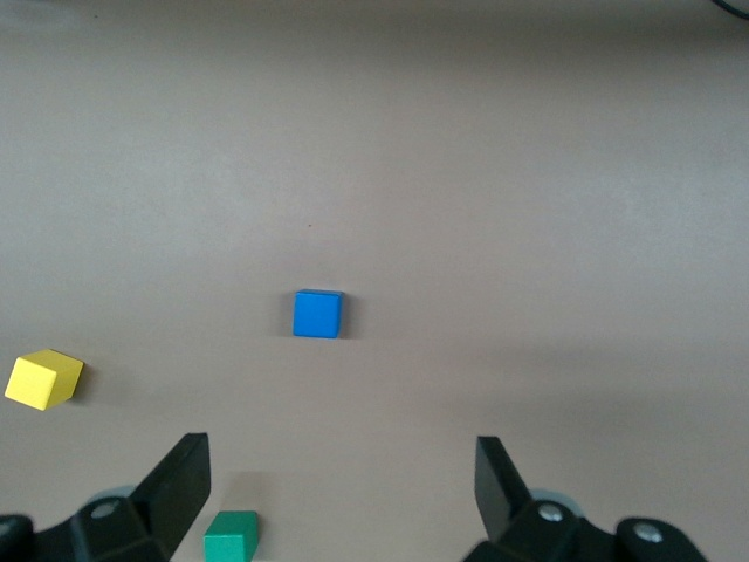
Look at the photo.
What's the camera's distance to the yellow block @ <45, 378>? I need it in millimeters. approximately 513 millimeters
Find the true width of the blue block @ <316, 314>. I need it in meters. approximately 0.056 meters
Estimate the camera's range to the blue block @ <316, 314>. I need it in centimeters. approximately 50.6 centimeters
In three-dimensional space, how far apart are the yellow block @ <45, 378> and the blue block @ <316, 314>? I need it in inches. approximately 12.6 inches
